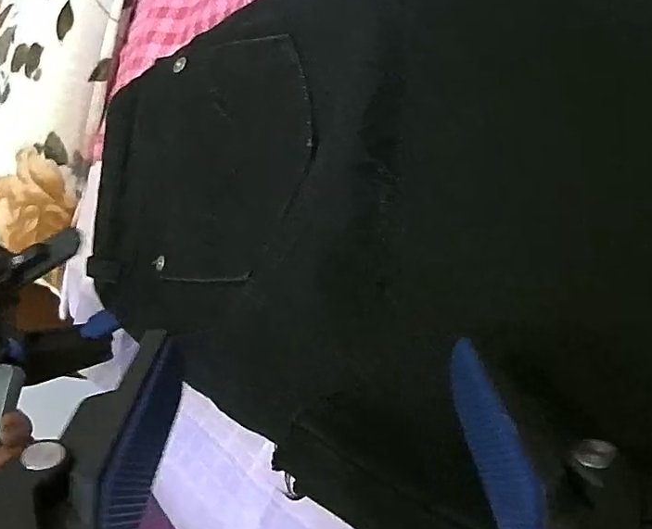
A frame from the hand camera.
How far back from the surface at x=562, y=172 is the surface at x=462, y=141 along the optical axis? I need it in centimetres. Answer in JSON. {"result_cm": 2.2}
How far back from the surface at x=649, y=462 is the surface at x=111, y=53 along the optical axis? I need it in centimetres. Answer in JSON. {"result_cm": 52.6}
How far back from the surface at x=283, y=408 is the surface at x=198, y=102 along the optical axis? I need it in centimetres. Answer in JSON. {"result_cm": 8.4}
How far back from the lens is the surface at x=466, y=105? I need it in centimetres. Answer in JSON. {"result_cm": 13.7}
Quick check: how far is the surface at x=649, y=462 from the surface at x=283, y=408? I need it in centimetres. Answer in JSON. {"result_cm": 11.9}
